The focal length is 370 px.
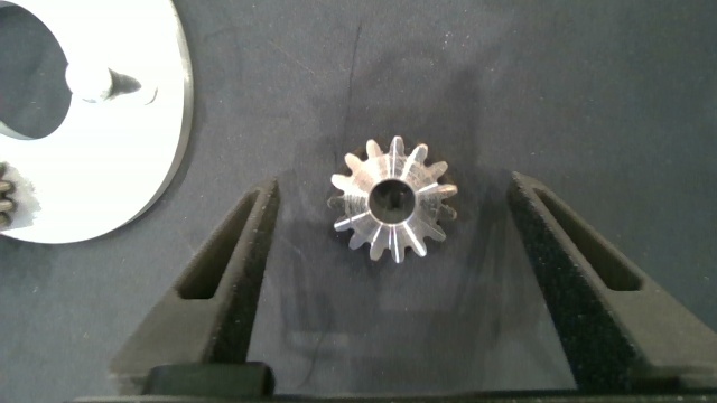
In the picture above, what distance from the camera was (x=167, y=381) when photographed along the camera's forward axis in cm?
6.0

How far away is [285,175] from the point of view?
14.5 cm

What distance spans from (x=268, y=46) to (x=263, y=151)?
3.9cm

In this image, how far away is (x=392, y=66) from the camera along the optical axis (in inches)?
5.13

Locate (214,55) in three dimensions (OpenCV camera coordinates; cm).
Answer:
(-5.6, -5.5, 13.6)

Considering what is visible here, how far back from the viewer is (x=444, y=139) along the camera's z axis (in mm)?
135

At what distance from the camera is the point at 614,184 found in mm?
132

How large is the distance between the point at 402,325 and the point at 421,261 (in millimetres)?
31

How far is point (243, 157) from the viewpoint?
0.475 feet

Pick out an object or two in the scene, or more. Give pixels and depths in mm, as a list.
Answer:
- loose planetary gear [392, 202]: 123 mm

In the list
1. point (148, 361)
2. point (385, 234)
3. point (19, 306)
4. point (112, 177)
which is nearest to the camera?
point (148, 361)

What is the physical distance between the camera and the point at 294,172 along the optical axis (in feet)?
0.473

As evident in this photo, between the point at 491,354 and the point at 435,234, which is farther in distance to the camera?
the point at 491,354

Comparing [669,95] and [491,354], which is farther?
[491,354]

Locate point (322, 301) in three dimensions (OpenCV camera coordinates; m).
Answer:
(-0.018, 0.043, 0.157)

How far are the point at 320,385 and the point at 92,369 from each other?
117 millimetres

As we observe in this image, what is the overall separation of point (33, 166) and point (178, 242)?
0.064 metres

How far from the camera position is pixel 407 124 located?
135mm
